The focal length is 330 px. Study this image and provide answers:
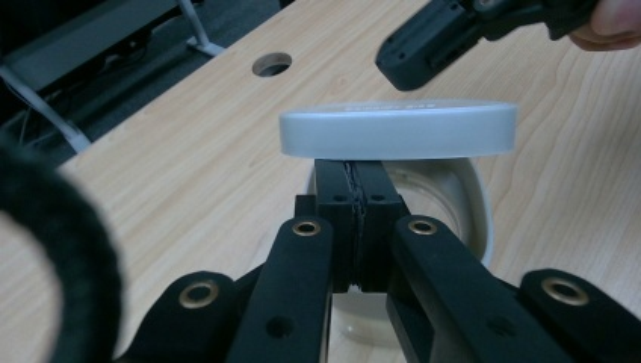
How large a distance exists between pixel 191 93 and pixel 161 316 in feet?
1.250

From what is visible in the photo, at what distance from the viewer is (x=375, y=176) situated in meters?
0.096

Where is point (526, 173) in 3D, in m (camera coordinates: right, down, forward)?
(0.158, -0.007, 0.250)

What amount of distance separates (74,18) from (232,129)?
1452 millimetres

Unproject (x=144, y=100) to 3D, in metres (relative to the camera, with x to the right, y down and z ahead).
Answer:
(-0.857, -0.395, 1.586)

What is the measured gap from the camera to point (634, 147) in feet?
0.814

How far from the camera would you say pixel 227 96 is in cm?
37.4

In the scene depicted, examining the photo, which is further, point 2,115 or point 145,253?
point 2,115

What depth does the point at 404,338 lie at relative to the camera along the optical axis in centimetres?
7.3

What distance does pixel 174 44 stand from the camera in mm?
1849

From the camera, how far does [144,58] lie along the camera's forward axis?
181.5 centimetres

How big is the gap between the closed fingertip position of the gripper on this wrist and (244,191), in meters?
0.191

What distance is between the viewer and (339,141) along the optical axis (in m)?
0.101

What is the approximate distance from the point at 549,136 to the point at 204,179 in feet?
0.979

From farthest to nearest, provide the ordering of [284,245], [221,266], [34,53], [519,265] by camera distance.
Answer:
[34,53] > [221,266] > [519,265] > [284,245]

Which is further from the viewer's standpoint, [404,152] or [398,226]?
[404,152]

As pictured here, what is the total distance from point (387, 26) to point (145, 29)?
188.3 cm

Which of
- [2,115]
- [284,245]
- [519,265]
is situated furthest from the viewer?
[2,115]

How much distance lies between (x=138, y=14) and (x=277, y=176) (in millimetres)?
1581

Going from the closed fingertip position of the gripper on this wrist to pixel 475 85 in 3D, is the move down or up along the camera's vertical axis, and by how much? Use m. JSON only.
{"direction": "up", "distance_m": 0.095}

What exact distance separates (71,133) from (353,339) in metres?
1.655

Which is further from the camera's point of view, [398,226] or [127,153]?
[127,153]

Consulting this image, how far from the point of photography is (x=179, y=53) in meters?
1.775

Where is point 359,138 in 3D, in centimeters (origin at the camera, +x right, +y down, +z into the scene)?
(1.2, -1.3, 9.9)

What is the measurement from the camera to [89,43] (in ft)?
4.478

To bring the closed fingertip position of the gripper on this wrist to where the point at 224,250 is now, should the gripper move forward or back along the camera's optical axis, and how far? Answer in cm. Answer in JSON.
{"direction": "forward", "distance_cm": 14.3}

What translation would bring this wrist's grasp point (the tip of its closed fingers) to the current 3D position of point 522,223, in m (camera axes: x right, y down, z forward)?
(0.130, 0.027, 0.115)
